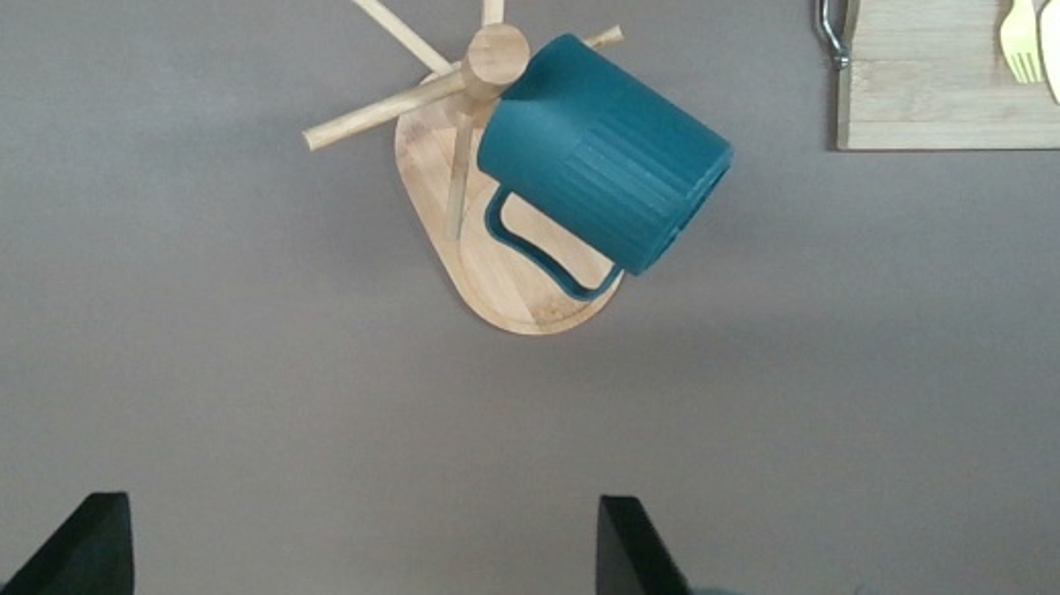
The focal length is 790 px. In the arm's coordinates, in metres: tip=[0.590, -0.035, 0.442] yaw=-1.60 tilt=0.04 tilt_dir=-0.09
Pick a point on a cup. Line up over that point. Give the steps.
Cup: at (602, 155)
Spot straight below the gripper: (400, 297)
Offset right in the image ≈ 0.092 m
Offset up in the image ≈ 0.090 m
Image right, in the arm's axes = (cos(yaw), sin(yaw)) = (cos(-1.60), sin(-1.60)) = (-0.029, -1.000)
Image up, in the arm's axes = (-sin(yaw), cos(yaw)) = (1.000, -0.029)
Move = offset right × image right + offset up × image up = 0.092 × (-0.029, -1.000) + 0.090 × (1.000, -0.029) = (0.087, -0.095) m
New position = tip + move = (0.590, -0.035) + (0.087, -0.095) = (0.677, -0.130) m
Length of the move = √(0.087² + (-0.095)²) = 0.129 m
Lined up to begin with (within 0.02 m)? 0.129 ≥ 0.02, so no
